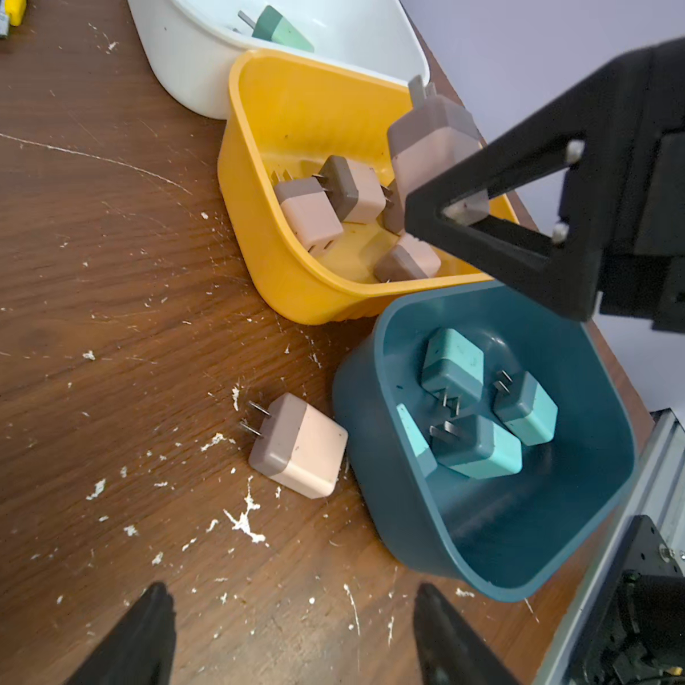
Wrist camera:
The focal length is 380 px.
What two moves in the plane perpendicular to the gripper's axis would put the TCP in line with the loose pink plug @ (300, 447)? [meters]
0.007 m to the right, then 0.041 m down
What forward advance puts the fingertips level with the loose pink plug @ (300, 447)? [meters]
0.107 m
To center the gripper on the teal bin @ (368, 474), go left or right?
right
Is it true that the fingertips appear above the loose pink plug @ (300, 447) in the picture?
no
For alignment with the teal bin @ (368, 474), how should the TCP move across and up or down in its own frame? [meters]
0.047 m to the right, then 0.063 m down
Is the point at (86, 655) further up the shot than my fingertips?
no
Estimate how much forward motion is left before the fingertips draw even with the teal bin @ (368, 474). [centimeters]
11.3 cm
